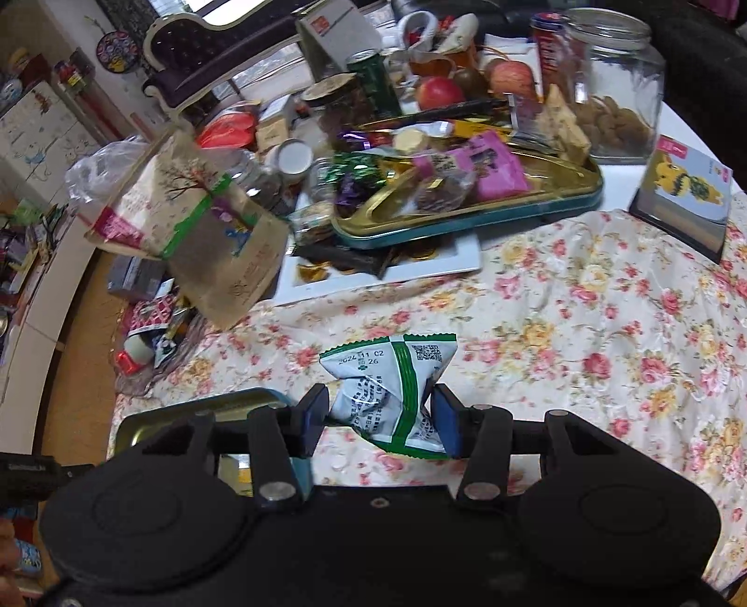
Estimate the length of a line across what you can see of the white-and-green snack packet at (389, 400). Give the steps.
Actual span: about 4.5 cm
Opposite edges: (387, 336), (392, 450)
Span in the image = sqrt((392 - 387)^2 + (450 - 336)^2) = 114 px
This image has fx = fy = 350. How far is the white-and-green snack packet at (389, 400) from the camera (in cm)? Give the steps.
Depth = focal length * actual span / span in the image = 350 * 4.5 / 114 = 13.8 cm
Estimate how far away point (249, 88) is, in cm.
213.6
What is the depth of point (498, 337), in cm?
28.7
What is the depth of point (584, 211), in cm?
31.4
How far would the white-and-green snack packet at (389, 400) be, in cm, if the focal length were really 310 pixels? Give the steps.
Depth = focal length * actual span / span in the image = 310 * 4.5 / 114 = 12.2 cm
